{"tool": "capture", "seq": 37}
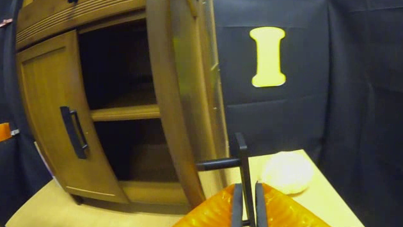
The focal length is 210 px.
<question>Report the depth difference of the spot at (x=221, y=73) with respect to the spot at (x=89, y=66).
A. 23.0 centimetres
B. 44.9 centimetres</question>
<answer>B. 44.9 centimetres</answer>
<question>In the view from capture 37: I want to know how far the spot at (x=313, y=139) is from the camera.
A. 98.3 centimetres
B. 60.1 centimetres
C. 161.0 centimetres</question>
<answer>A. 98.3 centimetres</answer>
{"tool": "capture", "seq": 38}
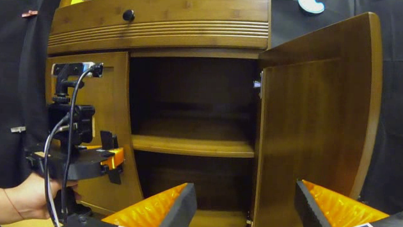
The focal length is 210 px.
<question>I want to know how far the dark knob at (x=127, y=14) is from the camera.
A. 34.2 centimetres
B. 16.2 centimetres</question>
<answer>A. 34.2 centimetres</answer>
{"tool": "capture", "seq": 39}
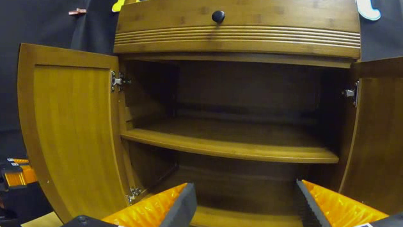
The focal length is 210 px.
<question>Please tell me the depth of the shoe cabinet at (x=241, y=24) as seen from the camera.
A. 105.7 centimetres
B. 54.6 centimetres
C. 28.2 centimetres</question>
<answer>C. 28.2 centimetres</answer>
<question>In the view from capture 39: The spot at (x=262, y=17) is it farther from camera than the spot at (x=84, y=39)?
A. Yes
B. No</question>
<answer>B. No</answer>
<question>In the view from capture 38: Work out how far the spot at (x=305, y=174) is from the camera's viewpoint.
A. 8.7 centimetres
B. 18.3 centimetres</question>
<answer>B. 18.3 centimetres</answer>
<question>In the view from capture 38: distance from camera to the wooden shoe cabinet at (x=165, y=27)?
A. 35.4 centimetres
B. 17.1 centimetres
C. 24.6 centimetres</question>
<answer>A. 35.4 centimetres</answer>
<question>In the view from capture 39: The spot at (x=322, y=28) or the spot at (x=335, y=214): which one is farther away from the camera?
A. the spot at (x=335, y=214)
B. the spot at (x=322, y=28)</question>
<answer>B. the spot at (x=322, y=28)</answer>
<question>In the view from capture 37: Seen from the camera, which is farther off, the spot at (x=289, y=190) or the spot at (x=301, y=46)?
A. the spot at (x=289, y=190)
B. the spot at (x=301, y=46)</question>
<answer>B. the spot at (x=301, y=46)</answer>
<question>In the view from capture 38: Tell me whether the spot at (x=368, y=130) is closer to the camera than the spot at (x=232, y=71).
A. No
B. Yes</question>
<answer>B. Yes</answer>
